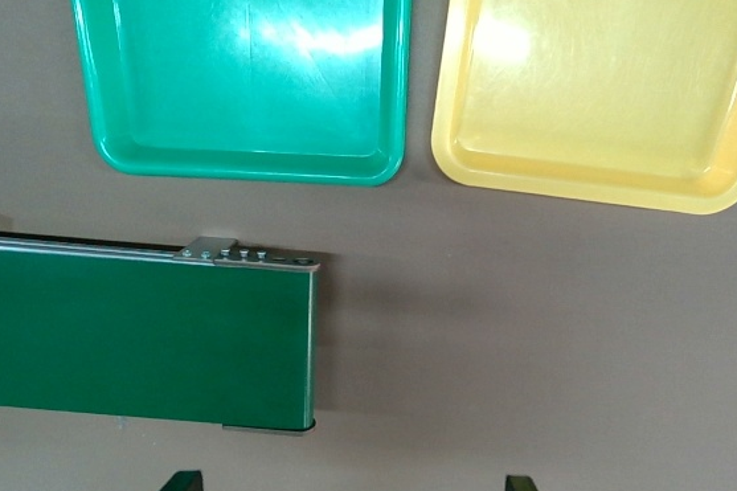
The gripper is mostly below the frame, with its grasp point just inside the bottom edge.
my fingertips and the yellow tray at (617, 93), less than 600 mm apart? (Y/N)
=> Y
